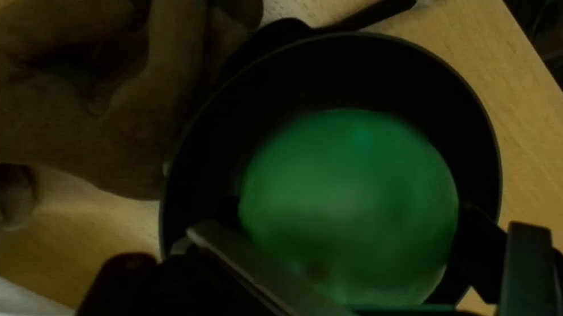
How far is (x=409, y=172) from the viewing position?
0.408ft

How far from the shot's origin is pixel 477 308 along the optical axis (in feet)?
1.071

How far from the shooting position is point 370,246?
0.118m

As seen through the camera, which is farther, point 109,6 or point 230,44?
point 230,44

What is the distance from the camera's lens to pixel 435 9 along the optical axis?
255 millimetres

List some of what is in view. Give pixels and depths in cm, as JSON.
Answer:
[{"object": "tabletop", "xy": [485, 63], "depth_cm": 27.3}]

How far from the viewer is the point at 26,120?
0.164 metres

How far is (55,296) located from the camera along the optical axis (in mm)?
238

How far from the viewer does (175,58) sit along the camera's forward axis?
0.182 meters

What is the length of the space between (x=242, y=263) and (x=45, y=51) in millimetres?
130

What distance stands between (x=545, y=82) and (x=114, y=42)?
0.275 metres

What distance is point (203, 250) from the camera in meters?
0.113

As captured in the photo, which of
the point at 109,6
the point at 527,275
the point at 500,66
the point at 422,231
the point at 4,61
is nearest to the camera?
the point at 527,275

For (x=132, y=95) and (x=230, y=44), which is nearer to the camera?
(x=132, y=95)

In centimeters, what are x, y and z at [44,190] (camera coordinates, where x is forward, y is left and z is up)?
(22.1, 12.9, -1.8)

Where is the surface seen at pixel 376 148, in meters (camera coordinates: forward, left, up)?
(0.125, -0.028, 0.003)

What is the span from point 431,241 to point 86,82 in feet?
0.503

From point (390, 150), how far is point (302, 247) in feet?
0.129
